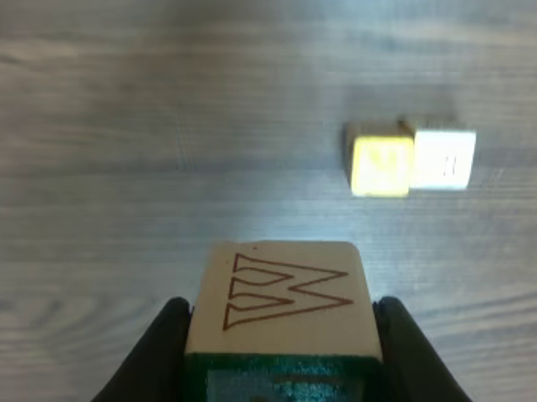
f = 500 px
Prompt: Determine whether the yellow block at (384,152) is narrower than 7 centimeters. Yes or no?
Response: yes

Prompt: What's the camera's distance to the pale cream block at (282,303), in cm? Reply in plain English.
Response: 8.4 centimeters from the camera.

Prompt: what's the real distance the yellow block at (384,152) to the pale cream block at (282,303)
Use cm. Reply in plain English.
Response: roughly 17.1 centimeters

